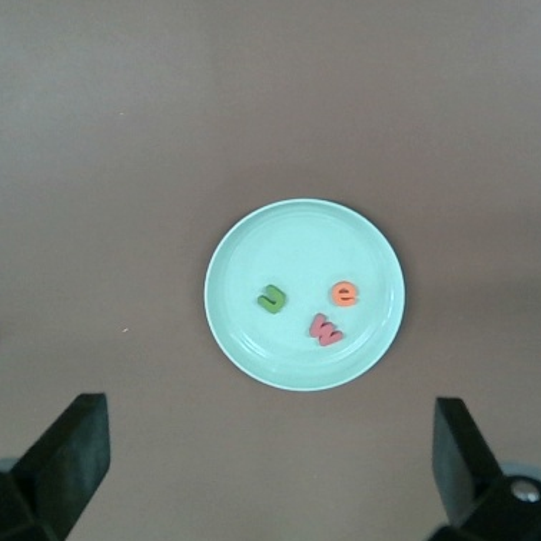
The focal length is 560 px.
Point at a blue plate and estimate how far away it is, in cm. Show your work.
Pixel: (298, 245)
Opposite edges: (205, 294), (404, 294)
Span in the image = 404 - 205 = 199 px
Real span ≈ 19.6 cm
Distance from the camera = focal length × real span / span in the image = 560 × 19.6 / 199 = 55.2 cm
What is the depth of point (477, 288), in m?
0.57
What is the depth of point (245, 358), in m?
0.57
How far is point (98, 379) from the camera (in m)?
0.59
